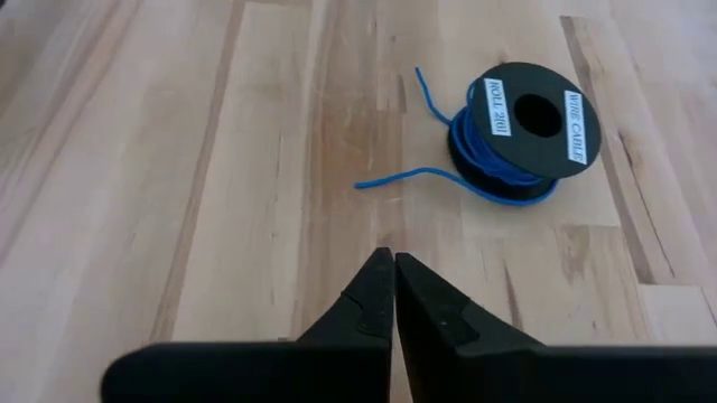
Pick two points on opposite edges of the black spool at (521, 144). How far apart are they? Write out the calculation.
True span ≈ 7.0 cm
Endpoints: (496, 196), (558, 74)
Span in the image = √((558 − 496)² + (196 − 74)²) = 137 px
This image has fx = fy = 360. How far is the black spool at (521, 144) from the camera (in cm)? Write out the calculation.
Distance = focal length × true span ÷ span in the image = 360 × 7.0 ÷ 137 = 18.4 cm
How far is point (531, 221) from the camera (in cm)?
19.1
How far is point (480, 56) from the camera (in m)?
0.237
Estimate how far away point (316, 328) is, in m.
0.062
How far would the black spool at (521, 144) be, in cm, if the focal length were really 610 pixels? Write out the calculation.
Distance = focal length × true span ÷ span in the image = 610 × 7.0 ÷ 137 = 31.2 cm
